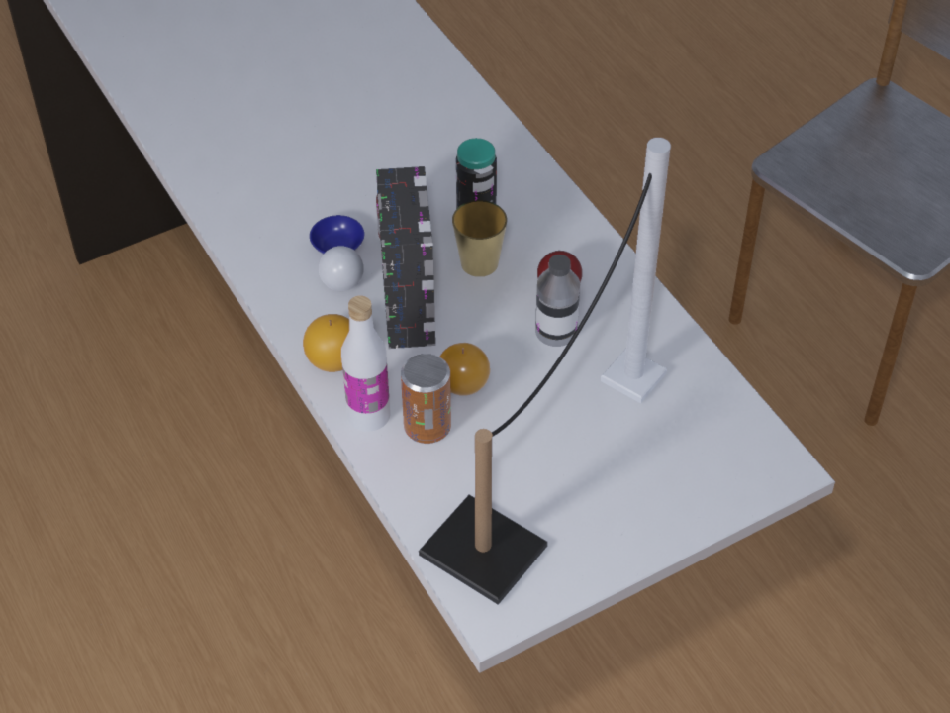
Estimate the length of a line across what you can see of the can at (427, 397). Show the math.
Real size ≈ 6.4 cm
Edges: (402, 399), (450, 397)
Size in pixels = sqrt((450 - 402)^2 + (399 - 397)^2) = 48 px
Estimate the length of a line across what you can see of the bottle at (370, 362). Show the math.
Real size ≈ 5.8 cm
Edges: (343, 364), (386, 361)
Size in pixels = sqrt((386 - 343)^2 + (364 - 361)^2) = 43 px
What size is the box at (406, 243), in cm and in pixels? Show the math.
Real size ≈ 25.8 cm
Edges: (401, 167), (413, 346)
Size in pixels = sqrt((413 - 401)^2 + (346 - 167)^2) = 179 px
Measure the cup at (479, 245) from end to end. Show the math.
Real size ≈ 11.3 cm
Edges: (479, 200), (479, 276)
Size in pixels = 276 - 200 = 76 px
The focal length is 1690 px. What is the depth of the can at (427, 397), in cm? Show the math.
Depth = focal length * real size / size in pixels = 1690 * 6.4 / 48 = 225.3 cm
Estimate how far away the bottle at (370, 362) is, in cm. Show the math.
Depth = focal length * real size / size in pixels = 1690 * 5.8 / 43 = 228.0 cm
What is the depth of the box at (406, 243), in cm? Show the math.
Depth = focal length * real size / size in pixels = 1690 * 25.8 / 179 = 243.6 cm
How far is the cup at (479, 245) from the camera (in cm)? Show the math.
Depth = focal length * real size / size in pixels = 1690 * 11.3 / 76 = 251.3 cm
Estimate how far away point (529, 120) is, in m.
4.136
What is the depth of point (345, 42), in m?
2.874
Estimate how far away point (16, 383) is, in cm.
360.9
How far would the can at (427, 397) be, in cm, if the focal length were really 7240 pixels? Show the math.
Depth = focal length * real size / size in pixels = 7240 * 6.4 / 48 = 965.3 cm
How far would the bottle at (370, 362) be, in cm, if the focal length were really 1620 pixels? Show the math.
Depth = focal length * real size / size in pixels = 1620 * 5.8 / 43 = 218.5 cm
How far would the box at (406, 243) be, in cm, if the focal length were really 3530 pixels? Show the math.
Depth = focal length * real size / size in pixels = 3530 * 25.8 / 179 = 508.8 cm
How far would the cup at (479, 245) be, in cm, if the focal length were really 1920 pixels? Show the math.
Depth = focal length * real size / size in pixels = 1920 * 11.3 / 76 = 285.5 cm
